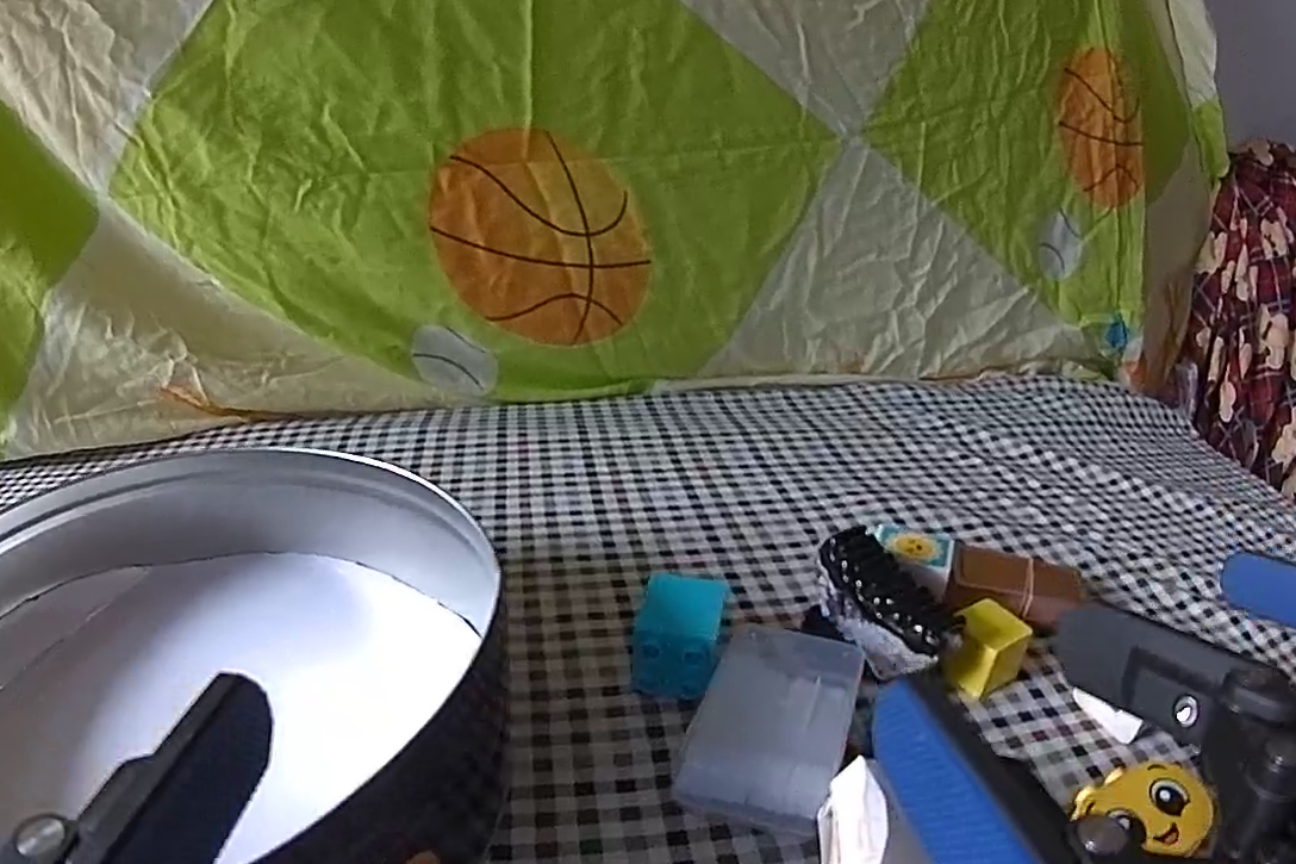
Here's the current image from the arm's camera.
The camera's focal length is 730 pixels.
Query: If a person has spotted the yellow cube at (991, 648), is looking rightward in the picture the right advice for finding the toy?
A. yes B. no
Result: B. no
Query: If a robot mixed up left and right and fetched what it thought was the left one of the toy and the yellow cube at (991, 648) in this image, which would it bring, the yellow cube at (991, 648) or the toy?
A. the yellow cube B. the toy
Result: A. the yellow cube
